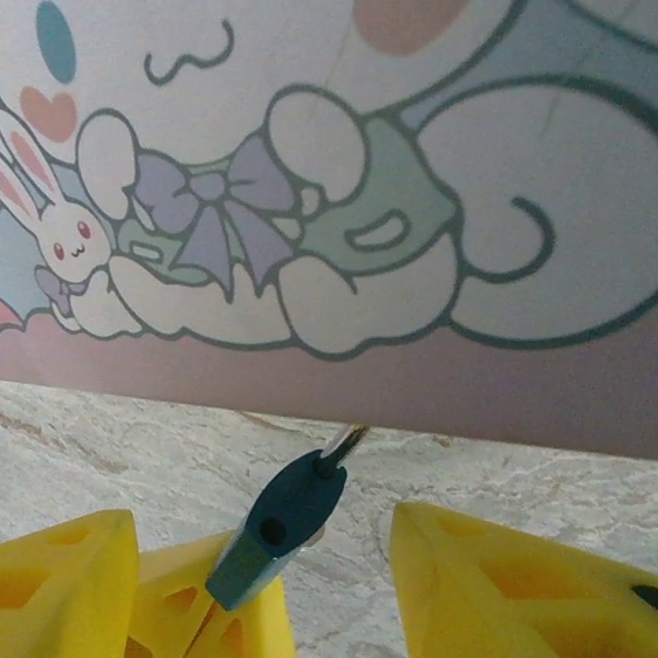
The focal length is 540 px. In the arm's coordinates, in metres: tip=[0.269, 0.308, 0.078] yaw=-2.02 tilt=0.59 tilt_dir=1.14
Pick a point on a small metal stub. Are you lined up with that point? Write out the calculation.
Small metal stub: at (343, 446)
Where the gripper would land: (264, 532)
Offset right in the picture ≈ 0.006 m
Offset up in the picture ≈ 0.012 m
Picture right, in the arm's axes = (cos(yaw), sin(yaw)) = (cos(-2.02), sin(-2.02)) = (-0.434, -0.901)
Picture up, in the arm's axes = (-sin(yaw), cos(yaw)) = (0.901, -0.434)
Move = offset right · picture right + offset up · picture up = 0.006 · (-0.434, -0.901) + 0.012 · (0.901, -0.434) = (0.008, -0.011) m
Goal = tip + move = (0.269, 0.308) + (0.008, -0.011) = (0.277, 0.297) m
Distance to move = √(0.008² + (-0.011)²) = 0.014 m
Lined up (within 0.02 m)? 0.014 < 0.02, so yes
